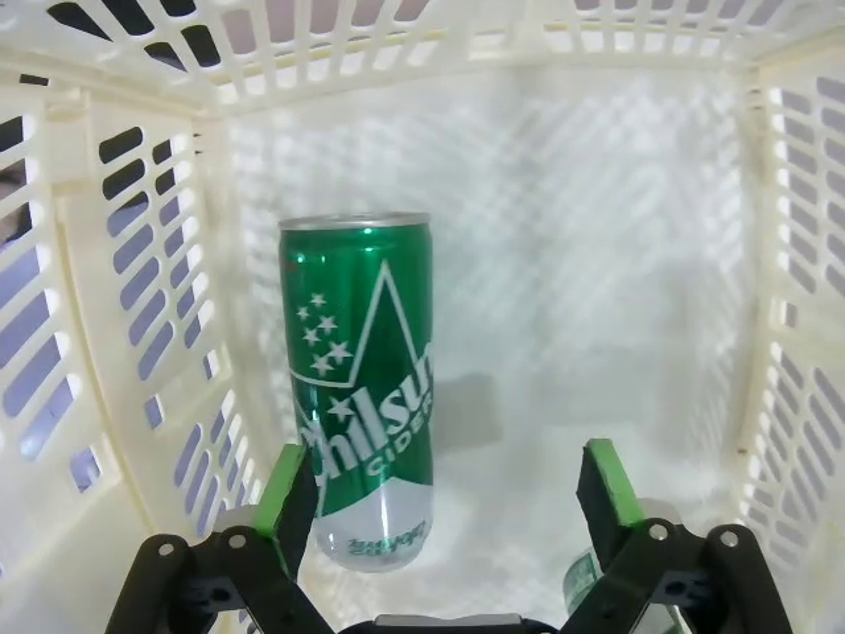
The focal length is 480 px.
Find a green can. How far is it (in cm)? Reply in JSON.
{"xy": [357, 271], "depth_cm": 13.3}
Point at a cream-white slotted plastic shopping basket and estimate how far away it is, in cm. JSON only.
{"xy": [623, 165], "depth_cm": 16.9}
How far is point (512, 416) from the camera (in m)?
0.201
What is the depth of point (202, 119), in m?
0.164
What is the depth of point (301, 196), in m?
0.181
